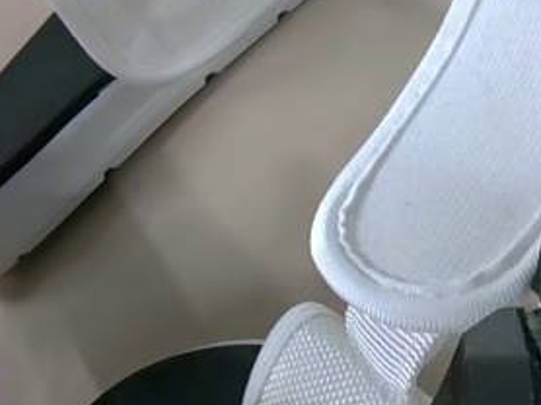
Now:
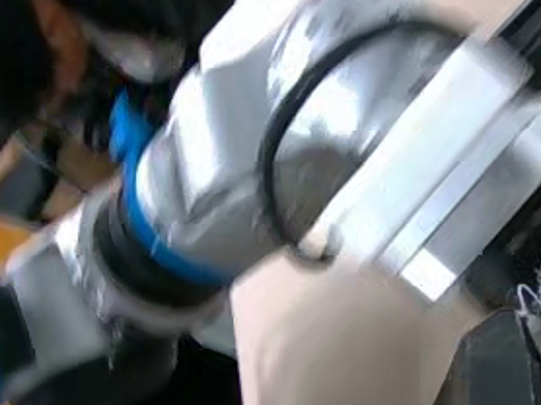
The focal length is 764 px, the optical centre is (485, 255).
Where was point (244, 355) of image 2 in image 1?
out of view
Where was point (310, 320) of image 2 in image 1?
out of view
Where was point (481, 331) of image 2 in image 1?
on the gripper
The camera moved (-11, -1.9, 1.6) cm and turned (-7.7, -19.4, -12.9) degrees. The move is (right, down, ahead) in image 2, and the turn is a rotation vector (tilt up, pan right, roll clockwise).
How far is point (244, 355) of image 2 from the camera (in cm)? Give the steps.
Same point in image 1: out of view, so can't triangulate
Depth ≈ 39.8 cm
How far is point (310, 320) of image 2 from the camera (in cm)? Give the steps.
Same point in image 1: out of view, so can't triangulate
Depth ≈ 37.6 cm
